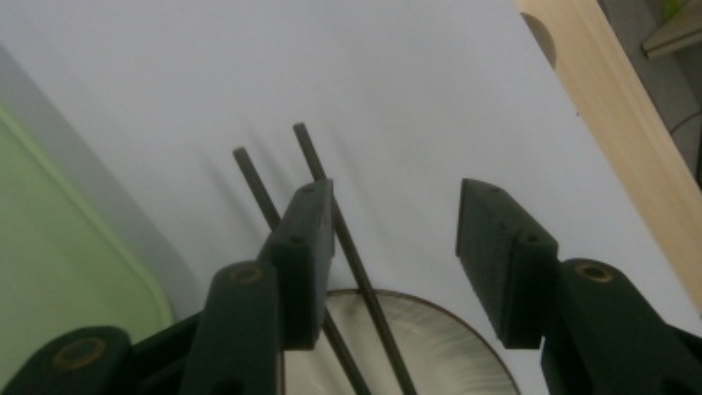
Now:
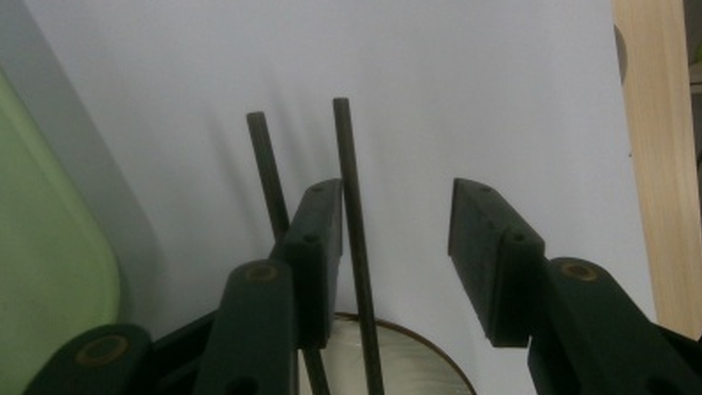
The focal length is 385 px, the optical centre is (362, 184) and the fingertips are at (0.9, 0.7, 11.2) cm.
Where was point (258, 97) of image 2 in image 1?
[239, 139]
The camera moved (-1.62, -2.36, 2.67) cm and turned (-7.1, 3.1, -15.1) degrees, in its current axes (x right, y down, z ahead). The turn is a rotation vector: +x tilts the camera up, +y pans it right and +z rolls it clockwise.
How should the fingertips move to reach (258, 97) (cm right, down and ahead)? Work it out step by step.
Match in image 1: (239, 139)
Lens distortion: small
Corrected for the turn = (239, 139) rotated by (7.1, -3.1, 15.1) degrees = (235, 54)
Shift in y = 54 − 97 = -43 px
Pixels from centre = 54 − 184 = -130 px
Depth = (focal length × move down − pixels from centre × move ahead) / shift = (385 × (-2.36) − (-130) × 2.67) / (-43) = (-908.6 − (-347.1)) / (-43) = -561.5 / (-43) = 13.1 cm
Right of the camera = (x − centre x) × depth / focal length = (258 − 362) × 13.1 / 385 = -3.5 cm
Down from the camera = (y − centre y) × depth / focal length = (97 − 184) × 13.1 / 385 = -3.0 cm
From the fingertips = (right, down, depth) − fingertips = (-3.5, -3.0, 13.1) − (0.9, 0.7, 11.2) = (-4.4, -3.7, 1.9) cm
Would the fingertips close on that exact spot? no
